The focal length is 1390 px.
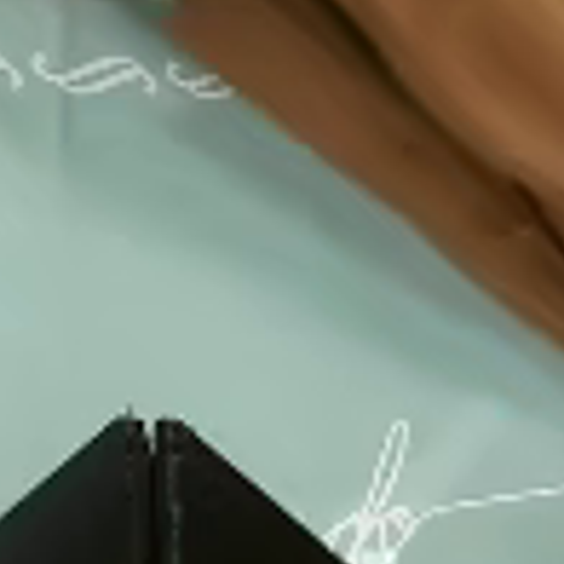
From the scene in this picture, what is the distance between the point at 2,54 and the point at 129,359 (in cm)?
7.7

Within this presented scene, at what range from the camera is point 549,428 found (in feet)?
1.34

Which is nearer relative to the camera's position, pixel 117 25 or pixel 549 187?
pixel 117 25

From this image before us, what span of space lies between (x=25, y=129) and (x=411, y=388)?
13.2cm

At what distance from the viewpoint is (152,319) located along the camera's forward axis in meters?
0.33

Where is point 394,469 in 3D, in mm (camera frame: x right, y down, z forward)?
(30, 50, 374)

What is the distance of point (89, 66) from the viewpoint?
31.0 centimetres

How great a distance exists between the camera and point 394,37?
0.33 m

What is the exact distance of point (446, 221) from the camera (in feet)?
1.23

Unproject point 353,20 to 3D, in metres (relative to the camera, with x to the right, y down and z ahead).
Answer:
(0.017, -0.063, 0.334)

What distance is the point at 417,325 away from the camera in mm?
374

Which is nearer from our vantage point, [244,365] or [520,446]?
[244,365]

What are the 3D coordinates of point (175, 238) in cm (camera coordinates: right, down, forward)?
(-2.5, -1.0, 32.8)

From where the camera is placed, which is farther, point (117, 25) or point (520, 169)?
point (520, 169)

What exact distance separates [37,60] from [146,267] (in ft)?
0.18

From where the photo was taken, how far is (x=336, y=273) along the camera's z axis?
0.36 meters

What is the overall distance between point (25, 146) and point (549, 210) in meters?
0.15

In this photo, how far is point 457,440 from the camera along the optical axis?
0.39 m

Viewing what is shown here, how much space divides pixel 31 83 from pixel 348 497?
0.14 metres

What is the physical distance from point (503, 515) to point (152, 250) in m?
0.14

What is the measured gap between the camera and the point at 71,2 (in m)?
0.31
